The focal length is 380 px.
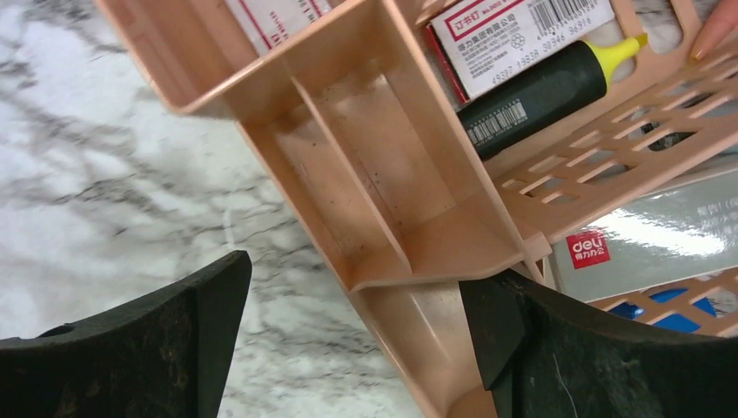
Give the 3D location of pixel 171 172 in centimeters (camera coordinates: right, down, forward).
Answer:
(-10.1, -1.9, 18.8)

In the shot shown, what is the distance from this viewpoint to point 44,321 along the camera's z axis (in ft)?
0.67

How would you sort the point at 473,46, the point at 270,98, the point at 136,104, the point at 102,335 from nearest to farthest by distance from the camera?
1. the point at 102,335
2. the point at 270,98
3. the point at 473,46
4. the point at 136,104

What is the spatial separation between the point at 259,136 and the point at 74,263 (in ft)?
0.42

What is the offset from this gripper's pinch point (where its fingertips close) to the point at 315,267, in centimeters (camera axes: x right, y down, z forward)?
(-2.3, 1.1, 4.9)

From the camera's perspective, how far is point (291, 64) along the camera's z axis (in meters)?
0.12

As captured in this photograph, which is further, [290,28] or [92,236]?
[92,236]

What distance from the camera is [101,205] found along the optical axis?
0.626 ft

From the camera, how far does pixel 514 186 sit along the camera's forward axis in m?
0.16

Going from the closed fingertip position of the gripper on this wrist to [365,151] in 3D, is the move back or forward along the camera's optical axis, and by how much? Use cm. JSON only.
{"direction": "forward", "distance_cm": 3.2}

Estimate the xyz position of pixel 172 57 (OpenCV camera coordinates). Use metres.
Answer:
(-0.064, -0.050, 0.120)

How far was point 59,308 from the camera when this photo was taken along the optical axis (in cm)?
20.2

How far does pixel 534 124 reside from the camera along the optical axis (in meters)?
0.17

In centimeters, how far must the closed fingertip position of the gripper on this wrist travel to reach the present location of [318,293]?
6.2

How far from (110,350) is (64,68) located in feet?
0.57

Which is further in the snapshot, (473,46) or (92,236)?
(92,236)

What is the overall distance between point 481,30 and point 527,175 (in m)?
0.07

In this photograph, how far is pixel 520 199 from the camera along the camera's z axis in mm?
142

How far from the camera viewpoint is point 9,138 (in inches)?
7.25

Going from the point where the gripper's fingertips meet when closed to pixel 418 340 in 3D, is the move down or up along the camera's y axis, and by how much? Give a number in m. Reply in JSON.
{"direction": "down", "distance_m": 0.048}

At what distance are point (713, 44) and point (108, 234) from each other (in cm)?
30.6

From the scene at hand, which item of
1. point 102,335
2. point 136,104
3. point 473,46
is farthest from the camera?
point 136,104

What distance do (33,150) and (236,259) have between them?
0.458 feet

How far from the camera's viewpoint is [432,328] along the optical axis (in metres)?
0.19

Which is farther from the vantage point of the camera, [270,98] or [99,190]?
[99,190]

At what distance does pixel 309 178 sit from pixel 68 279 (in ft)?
0.47

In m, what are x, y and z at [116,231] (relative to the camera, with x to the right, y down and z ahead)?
(-0.132, 0.010, 0.194)
